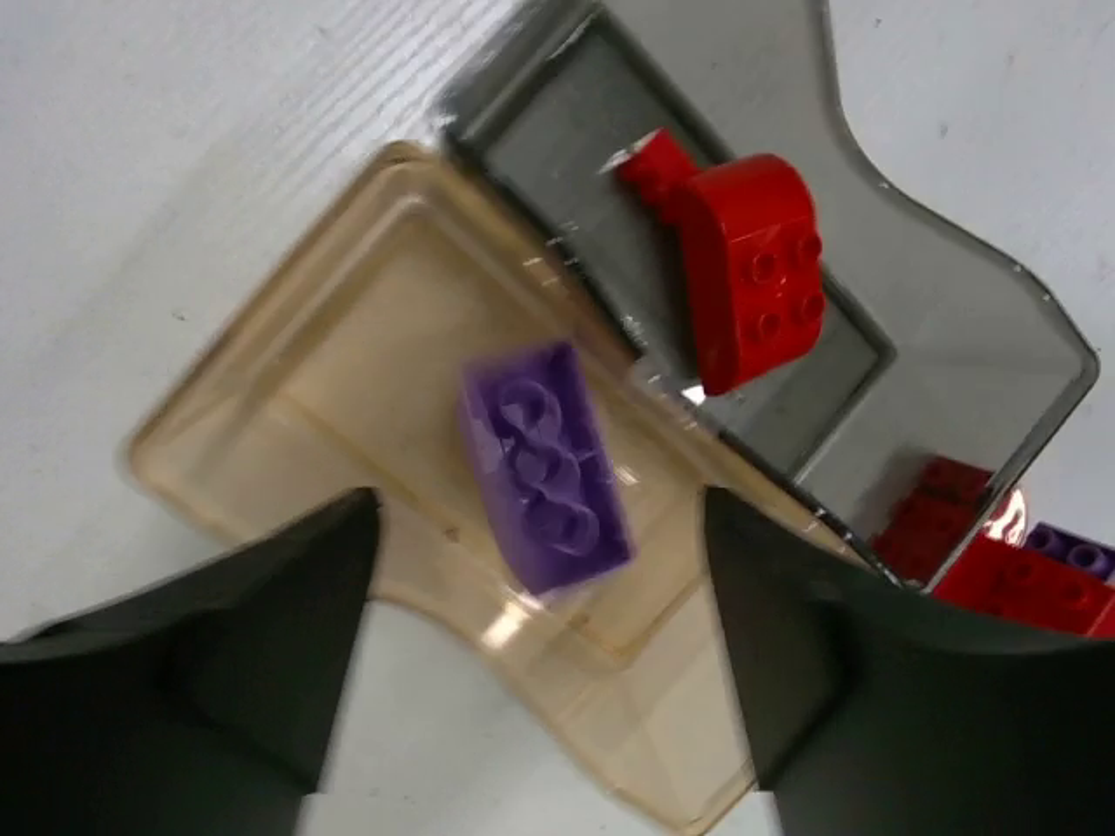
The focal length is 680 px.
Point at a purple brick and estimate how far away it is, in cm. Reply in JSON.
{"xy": [544, 467], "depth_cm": 16.5}
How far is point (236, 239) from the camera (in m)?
0.17
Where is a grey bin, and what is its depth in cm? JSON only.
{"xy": [976, 349], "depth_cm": 23.7}
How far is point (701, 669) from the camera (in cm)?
23.6
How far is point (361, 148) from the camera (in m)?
0.18
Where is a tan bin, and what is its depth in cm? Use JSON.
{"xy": [298, 392], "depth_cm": 18.5}
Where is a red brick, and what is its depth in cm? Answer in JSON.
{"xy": [753, 265], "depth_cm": 17.5}
